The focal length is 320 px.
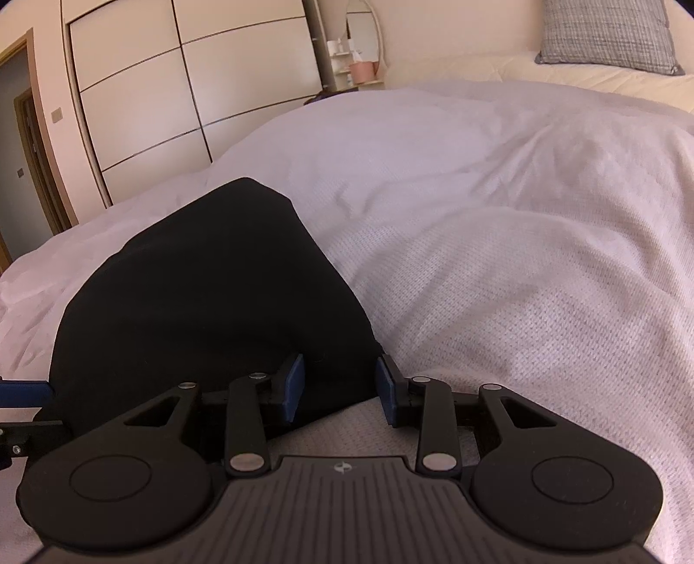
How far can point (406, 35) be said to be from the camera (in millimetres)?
1075

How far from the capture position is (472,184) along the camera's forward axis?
311 mm

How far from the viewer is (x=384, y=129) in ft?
1.285

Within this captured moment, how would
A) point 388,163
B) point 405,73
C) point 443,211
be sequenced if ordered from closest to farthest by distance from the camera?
1. point 443,211
2. point 388,163
3. point 405,73

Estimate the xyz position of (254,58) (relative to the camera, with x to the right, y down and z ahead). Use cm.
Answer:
(-59.6, -150.5, 158.1)

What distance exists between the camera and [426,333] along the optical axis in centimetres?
14.6

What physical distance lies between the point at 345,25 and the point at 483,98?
154.7 centimetres

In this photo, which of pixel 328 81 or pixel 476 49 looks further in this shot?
pixel 328 81

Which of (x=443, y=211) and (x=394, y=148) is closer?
(x=443, y=211)

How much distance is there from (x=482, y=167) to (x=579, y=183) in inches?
5.78

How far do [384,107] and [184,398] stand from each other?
54.6 centimetres

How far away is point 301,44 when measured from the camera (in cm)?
162.1

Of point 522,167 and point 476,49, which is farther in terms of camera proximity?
point 476,49

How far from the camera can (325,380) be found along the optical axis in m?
0.130

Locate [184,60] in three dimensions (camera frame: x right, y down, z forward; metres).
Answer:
(-1.029, -1.476, 1.431)

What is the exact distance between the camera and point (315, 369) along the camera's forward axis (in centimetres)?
13.1

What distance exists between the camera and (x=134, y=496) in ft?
0.133

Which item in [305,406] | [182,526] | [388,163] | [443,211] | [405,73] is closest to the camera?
[182,526]

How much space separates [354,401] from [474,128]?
42.7 cm

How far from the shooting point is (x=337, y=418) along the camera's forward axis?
0.399ft

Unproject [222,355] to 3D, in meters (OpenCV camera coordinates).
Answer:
(-0.054, 0.025, 0.129)

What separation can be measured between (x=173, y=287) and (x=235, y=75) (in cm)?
209.0

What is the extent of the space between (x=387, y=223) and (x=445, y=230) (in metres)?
0.053
